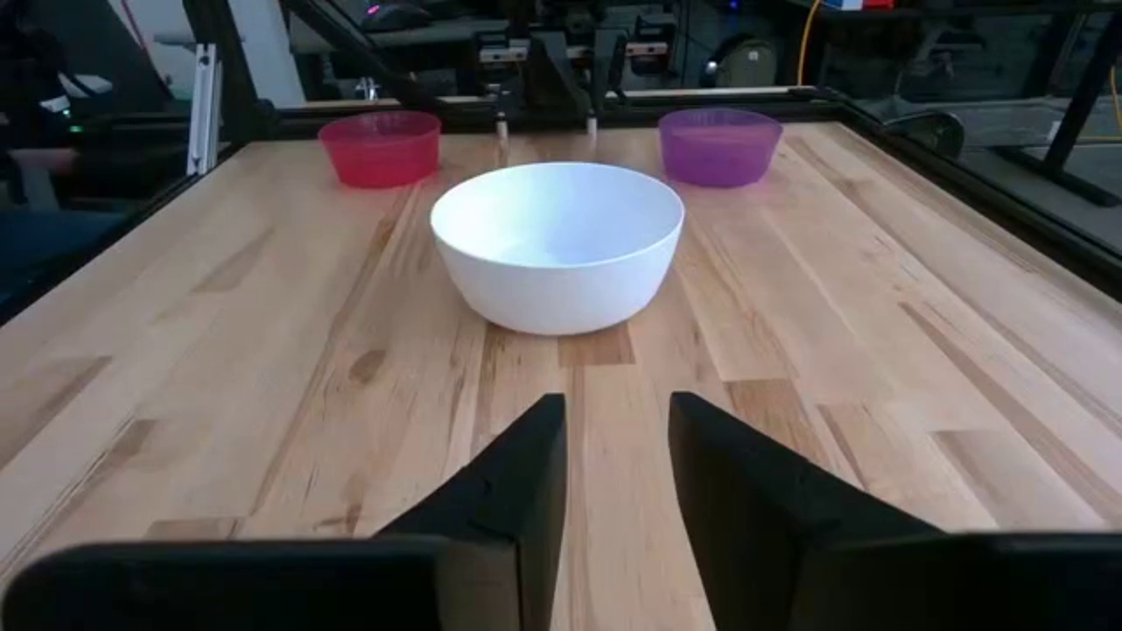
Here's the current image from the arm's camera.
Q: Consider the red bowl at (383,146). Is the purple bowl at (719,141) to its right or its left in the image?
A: right
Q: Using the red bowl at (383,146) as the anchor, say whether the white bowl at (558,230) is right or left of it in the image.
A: right
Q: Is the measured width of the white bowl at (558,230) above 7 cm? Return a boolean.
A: true
